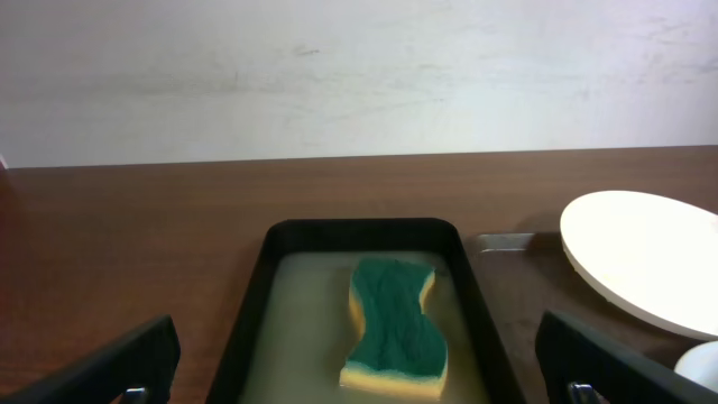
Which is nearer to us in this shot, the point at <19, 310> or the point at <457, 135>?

The point at <19, 310>

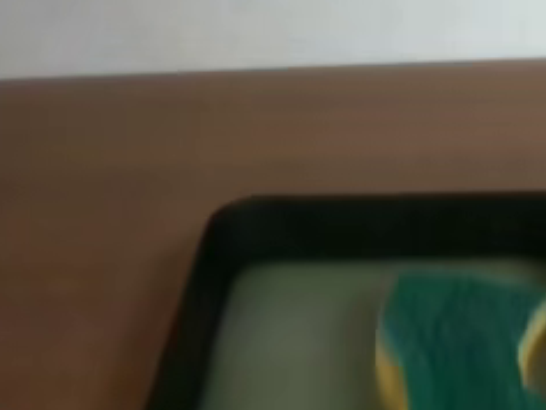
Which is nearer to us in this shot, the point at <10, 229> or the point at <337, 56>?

The point at <10, 229>

